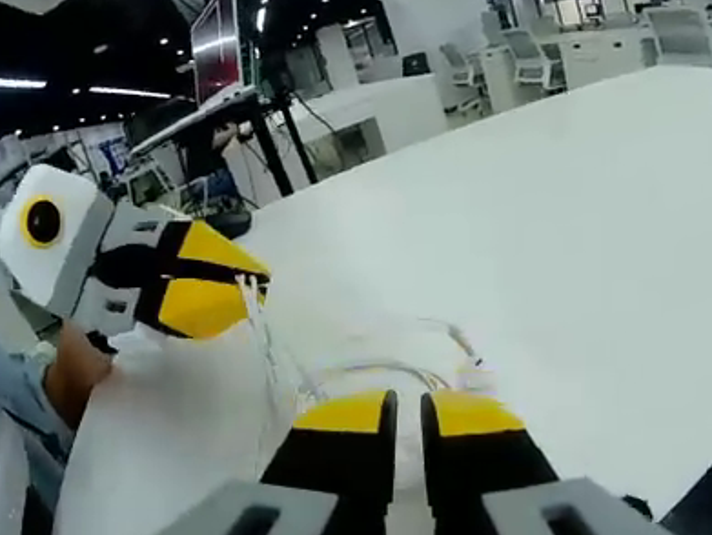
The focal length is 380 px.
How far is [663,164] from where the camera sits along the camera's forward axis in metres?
0.27

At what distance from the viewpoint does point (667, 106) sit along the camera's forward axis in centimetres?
39.6

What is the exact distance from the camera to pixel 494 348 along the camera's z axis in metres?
0.18

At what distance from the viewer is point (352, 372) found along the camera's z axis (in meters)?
0.21

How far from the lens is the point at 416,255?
0.29 m

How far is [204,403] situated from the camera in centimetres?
22.2

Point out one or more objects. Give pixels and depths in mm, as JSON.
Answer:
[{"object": "earbud", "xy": [474, 377], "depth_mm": 172}, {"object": "white desktop", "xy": [701, 268], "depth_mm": 154}, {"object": "white wired earphones", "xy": [376, 368], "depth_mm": 203}]

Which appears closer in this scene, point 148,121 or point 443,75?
point 443,75

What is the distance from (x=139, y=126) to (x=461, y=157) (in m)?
6.28

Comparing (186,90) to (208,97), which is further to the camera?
(186,90)

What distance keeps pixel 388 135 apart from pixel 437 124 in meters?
0.29

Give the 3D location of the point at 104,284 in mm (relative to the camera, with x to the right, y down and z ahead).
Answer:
(-137, 13, 176)

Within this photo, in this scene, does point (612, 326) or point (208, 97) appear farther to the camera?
point (208, 97)

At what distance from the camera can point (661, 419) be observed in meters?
0.11

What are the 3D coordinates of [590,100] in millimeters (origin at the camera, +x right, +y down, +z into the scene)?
(402, -285, 529)

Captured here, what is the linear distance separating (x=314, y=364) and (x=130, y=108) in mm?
6574

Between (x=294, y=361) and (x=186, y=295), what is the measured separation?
84 millimetres

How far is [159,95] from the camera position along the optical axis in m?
4.96
